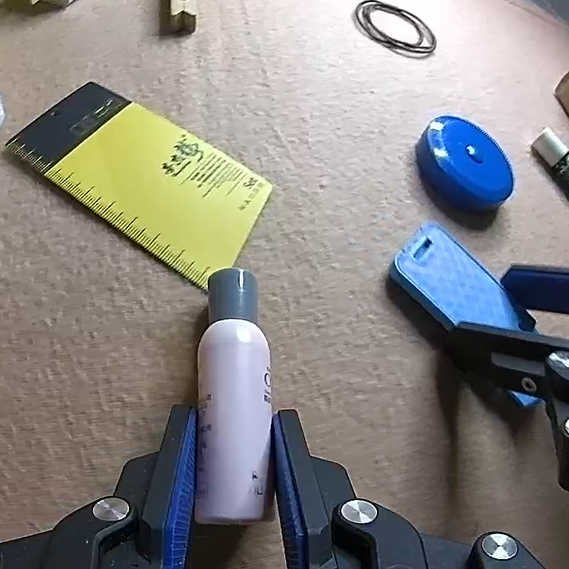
To place the pink bottle at the stand at (444, 274), the robot would have to move it horizontally to the right in the image.
the on-screen vertical direction for getting the pink bottle to the stand at (444, 274) is up
